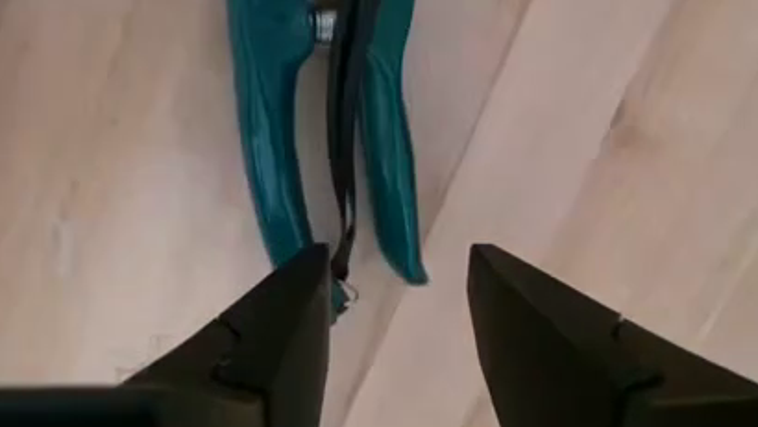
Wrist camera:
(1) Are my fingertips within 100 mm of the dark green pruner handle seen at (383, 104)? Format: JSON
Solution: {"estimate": true}
